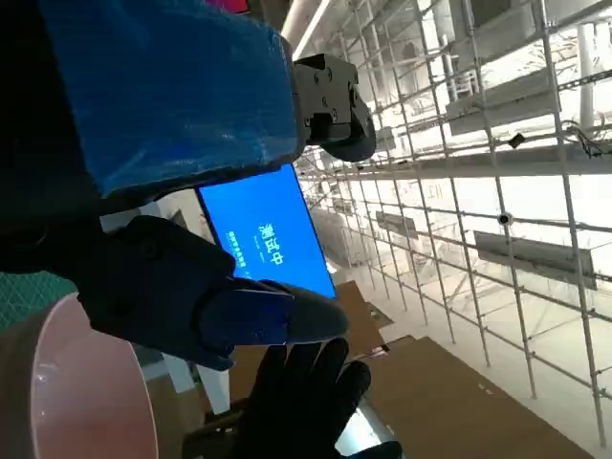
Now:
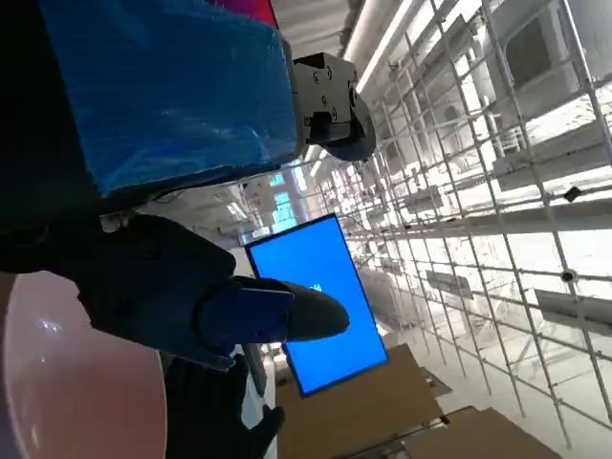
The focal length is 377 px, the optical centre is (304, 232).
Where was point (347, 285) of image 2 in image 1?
[299, 225]
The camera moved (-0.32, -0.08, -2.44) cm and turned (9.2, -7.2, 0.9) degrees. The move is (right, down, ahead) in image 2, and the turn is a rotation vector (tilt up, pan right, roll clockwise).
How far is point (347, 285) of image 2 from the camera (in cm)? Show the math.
Match in image 1: (299, 225)
Lens distortion: small
Without the rotation = (299, 225) rotated by (-9.2, 7.2, -0.9) degrees = (347, 286)
Parallax in y = 286 - 285 = 1 px, too small to triangulate
Depth ≈ 138.3 cm
